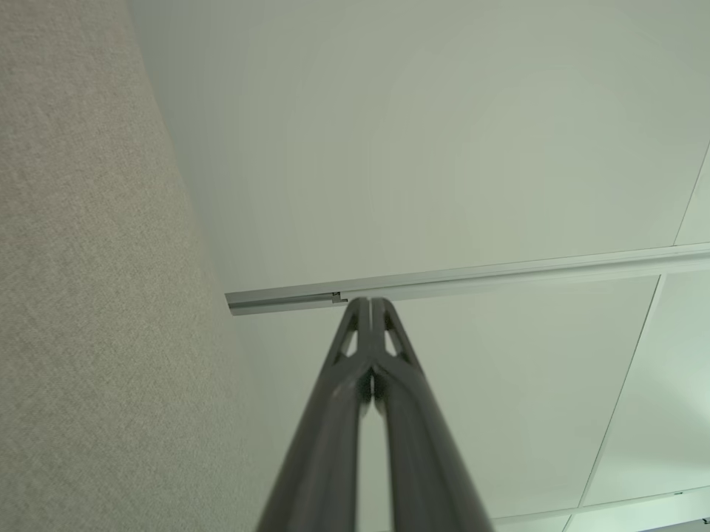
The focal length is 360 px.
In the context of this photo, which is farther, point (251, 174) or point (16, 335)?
point (251, 174)

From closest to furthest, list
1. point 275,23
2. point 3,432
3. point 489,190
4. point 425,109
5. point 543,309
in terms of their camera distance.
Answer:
point 3,432, point 275,23, point 425,109, point 489,190, point 543,309

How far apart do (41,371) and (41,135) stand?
0.379ft

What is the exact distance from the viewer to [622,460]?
3.312ft

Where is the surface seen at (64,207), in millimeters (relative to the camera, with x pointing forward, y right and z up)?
(195, -152, 31)

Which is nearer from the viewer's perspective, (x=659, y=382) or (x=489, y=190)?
(x=489, y=190)

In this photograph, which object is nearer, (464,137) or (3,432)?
(3,432)

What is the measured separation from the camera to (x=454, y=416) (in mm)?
914

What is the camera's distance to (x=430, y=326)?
0.79 meters

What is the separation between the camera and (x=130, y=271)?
24.6 centimetres

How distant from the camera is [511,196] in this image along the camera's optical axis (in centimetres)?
64.3

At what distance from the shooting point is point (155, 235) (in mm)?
284

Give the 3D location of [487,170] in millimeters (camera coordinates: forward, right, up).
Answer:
(626, 233, 168)

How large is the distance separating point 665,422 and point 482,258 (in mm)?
776

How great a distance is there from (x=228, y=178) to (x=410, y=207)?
0.33m

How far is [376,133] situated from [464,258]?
0.30 metres

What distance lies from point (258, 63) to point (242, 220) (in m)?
0.27

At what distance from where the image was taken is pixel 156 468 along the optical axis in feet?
0.82

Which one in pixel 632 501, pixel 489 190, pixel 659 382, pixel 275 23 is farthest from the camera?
pixel 632 501

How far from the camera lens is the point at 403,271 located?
73.7 cm

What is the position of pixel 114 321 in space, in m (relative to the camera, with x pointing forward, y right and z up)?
(0.224, -0.144, -0.033)

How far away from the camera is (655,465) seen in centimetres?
102.1

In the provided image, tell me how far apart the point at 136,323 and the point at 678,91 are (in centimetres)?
78.6
